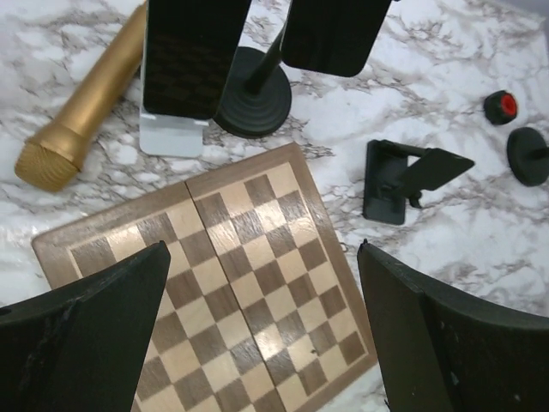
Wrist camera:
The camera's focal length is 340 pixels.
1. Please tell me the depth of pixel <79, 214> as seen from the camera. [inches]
The scene depth at pixel <79, 214> is 12.8 inches.
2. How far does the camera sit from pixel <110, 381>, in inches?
Pixel <110, 381> has a depth from the camera of 3.9 inches.
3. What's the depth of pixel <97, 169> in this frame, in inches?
Pixel <97, 169> is at a depth of 13.3 inches.
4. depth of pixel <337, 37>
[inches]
From the lens, pixel <337, 37> is about 9.9 inches away.
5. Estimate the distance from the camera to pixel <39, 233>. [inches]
The camera sees pixel <39, 233> at a depth of 12.2 inches.
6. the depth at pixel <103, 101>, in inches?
Pixel <103, 101> sits 12.5 inches from the camera.
